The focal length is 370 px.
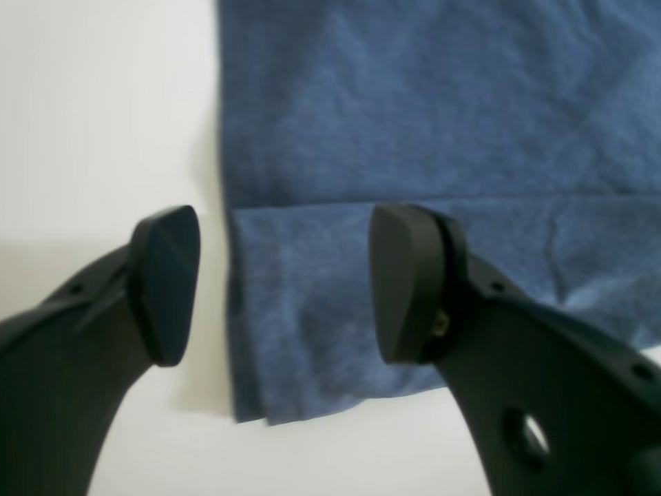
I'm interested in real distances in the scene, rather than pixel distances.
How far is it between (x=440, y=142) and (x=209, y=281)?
0.470 ft

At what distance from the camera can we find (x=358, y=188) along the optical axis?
0.20 meters

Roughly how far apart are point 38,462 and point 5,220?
18.5 cm

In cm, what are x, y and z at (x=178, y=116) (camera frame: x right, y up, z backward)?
(-8.2, 7.1, -19.5)

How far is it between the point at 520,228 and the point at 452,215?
0.04m

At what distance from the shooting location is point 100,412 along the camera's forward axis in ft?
0.24

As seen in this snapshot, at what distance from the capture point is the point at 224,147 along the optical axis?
194 mm

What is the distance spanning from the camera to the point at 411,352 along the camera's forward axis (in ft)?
0.29

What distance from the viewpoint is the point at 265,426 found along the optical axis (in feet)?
0.62

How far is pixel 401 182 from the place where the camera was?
204mm

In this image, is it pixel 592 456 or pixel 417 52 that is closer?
pixel 592 456

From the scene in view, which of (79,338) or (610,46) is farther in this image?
(610,46)

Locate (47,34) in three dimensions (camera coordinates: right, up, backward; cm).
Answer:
(-15.6, 11.8, -19.1)

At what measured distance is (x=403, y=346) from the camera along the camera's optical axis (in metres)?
0.09

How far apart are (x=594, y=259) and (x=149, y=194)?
0.24 m

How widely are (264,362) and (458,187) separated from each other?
13.6 cm

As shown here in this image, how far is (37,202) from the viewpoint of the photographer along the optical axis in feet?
0.61

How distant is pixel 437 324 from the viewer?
0.09 meters

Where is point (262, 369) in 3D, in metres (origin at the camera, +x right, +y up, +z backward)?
(-0.033, -0.059, -0.179)

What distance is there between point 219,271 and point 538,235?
17.0cm
